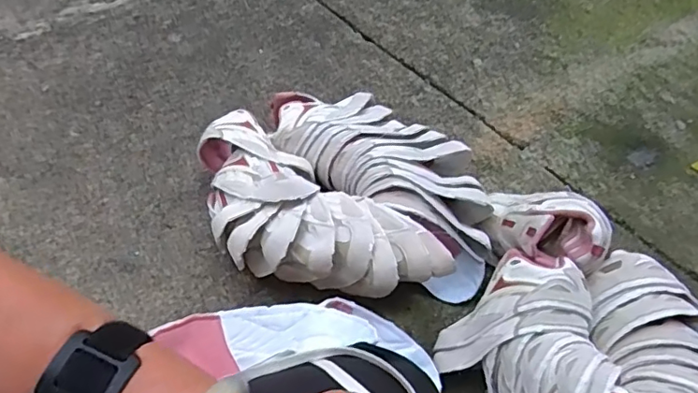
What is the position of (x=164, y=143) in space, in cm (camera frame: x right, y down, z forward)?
(-38.5, -11.0, 113.8)

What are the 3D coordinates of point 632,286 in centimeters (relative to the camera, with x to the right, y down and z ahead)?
(40.7, 13.0, 78.6)

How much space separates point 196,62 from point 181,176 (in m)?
0.360

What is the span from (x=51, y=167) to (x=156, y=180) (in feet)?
0.713

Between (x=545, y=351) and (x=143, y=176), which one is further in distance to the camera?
(x=143, y=176)

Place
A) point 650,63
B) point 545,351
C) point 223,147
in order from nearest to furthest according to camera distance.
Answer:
1. point 545,351
2. point 223,147
3. point 650,63

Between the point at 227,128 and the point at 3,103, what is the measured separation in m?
0.599

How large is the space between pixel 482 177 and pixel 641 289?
0.393 meters

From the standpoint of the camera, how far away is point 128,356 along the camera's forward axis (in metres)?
0.260

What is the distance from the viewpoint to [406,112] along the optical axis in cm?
122.1

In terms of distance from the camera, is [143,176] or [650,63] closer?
[143,176]

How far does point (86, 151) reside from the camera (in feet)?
3.671

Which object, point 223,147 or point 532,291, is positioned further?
point 223,147

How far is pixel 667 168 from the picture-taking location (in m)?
1.145

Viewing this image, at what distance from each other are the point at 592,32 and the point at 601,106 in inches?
12.20

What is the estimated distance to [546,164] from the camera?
3.722 feet

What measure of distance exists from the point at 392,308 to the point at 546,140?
1.703 feet

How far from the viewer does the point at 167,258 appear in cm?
96.5

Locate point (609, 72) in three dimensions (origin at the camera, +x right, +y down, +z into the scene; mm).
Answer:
(634, -302, 1329)

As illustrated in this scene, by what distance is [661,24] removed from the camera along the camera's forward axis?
4.841 ft

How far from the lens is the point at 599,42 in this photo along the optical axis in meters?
1.422

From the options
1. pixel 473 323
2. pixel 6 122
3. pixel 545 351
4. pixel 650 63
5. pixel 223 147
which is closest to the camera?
pixel 545 351

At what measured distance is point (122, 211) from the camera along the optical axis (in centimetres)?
102.9
